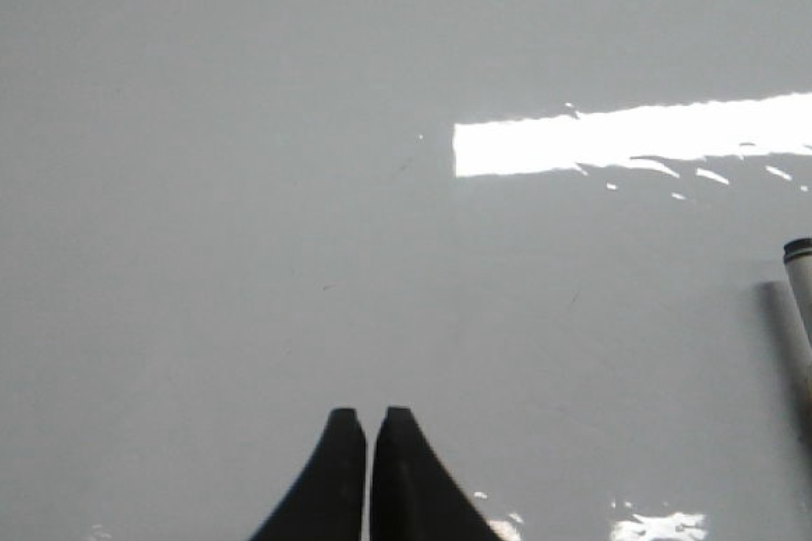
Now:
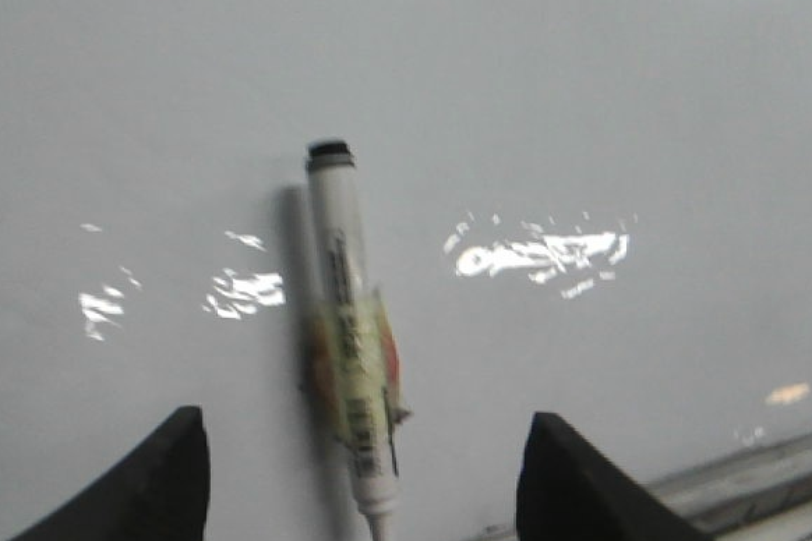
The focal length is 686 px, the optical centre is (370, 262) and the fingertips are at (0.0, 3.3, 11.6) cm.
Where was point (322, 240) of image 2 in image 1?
[809, 312]
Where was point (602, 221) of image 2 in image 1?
out of view
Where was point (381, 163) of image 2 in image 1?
out of view
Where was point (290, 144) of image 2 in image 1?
[763, 252]
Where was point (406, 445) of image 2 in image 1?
out of view
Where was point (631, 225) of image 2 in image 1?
out of view
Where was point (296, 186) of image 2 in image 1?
[772, 281]
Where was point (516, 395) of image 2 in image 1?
out of view
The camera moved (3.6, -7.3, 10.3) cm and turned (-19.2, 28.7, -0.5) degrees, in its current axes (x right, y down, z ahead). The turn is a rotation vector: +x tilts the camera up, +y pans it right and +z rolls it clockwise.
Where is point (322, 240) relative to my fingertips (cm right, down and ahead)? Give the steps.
Same point in image 1: (809, 312)
Lens distortion: small
Without the rotation = (809, 312) rotated by (19.2, -28.7, 0.5) degrees = (421, 86)
Disparity in y = 86 - 240 = -154 px
Pixels from centre = 86 - 262 = -176 px
Depth = (focal length * move down - pixels from centre * move ahead) / disparity = (686 * (-7.3) - (-176) * 10.3) / (-154) = (-5007.8 - (-1812.8)) / (-154) = -3195 / (-154) = 20.7 cm
Right of the camera = (x - centre x) * depth / focal length = (322 - 370) * 20.7 / 686 = -1.4 cm
Down from the camera = (y - centre y) * depth / focal length = (240 - 262) * 20.7 / 686 = -0.7 cm
From the fingertips = (right, down, depth) - fingertips = (-1.4, -0.7, 20.7) - (0.0, 3.3, 11.6) = (-1.4, -4.0, 9.1) cm
Between the fingers? no
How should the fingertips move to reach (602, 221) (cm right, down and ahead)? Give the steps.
Same point in image 1: out of view, so can't triangulate
Depth ~ 27.6 cm
Right of the camera = (x - centre x) * depth / focal length = (602 - 370) * 27.6 / 686 = 9.3 cm
Down from the camera = (y - centre y) * depth / focal length = (221 - 262) * 27.6 / 686 = -1.6 cm
From the fingertips = (right, down, depth) - fingertips = (9.3, -1.6, 27.6) - (0.0, 3.3, 11.6) = (9.3, -4.9, 16.0) cm
Between the fingers? no
